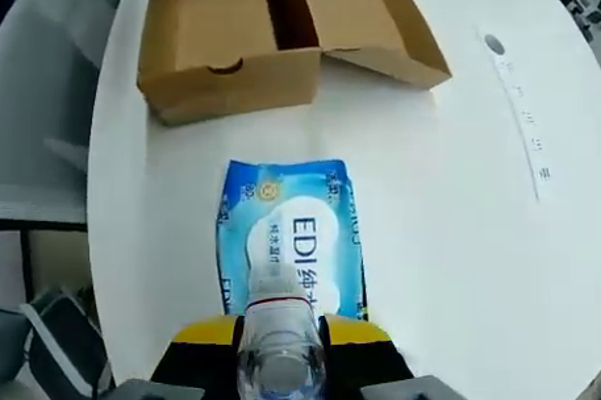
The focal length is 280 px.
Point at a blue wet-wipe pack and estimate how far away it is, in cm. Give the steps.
Position in the image: (286, 213)
Endpoints: (217, 240), (359, 240)
Apparent size = 359 - 217 = 142 px
Real size ≈ 11.8 cm
Depth = focal length × real size / apparent size = 280 × 11.8 / 142 = 23.3 cm
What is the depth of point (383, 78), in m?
0.28
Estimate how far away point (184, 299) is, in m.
0.25
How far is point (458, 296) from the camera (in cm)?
23.7
